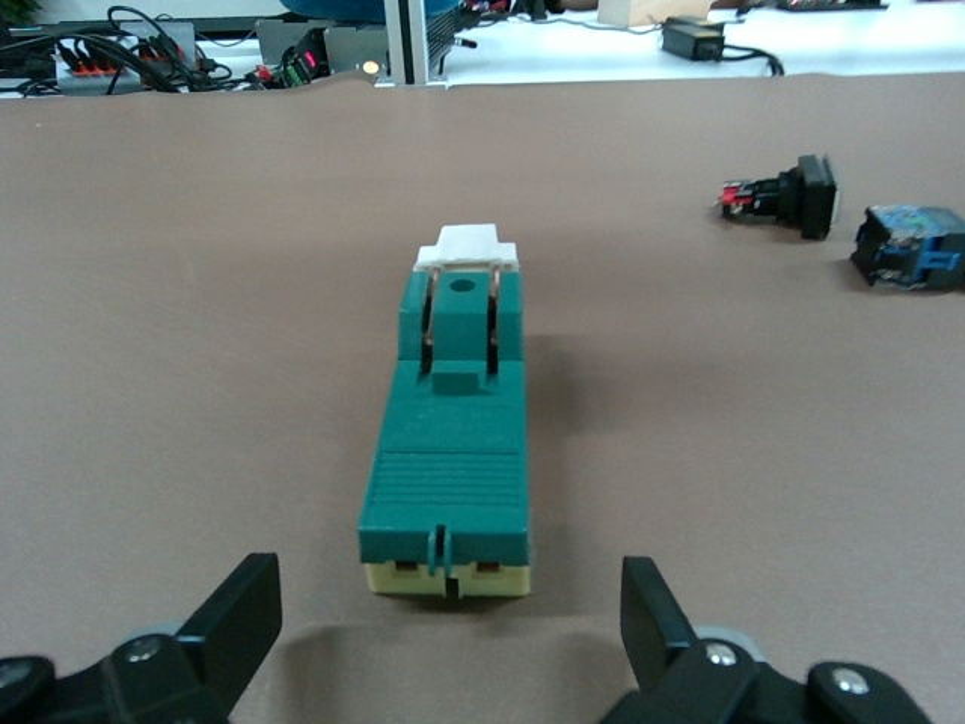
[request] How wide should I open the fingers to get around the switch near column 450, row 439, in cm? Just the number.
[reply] 4.2
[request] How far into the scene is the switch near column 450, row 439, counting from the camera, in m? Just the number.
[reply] 0.168
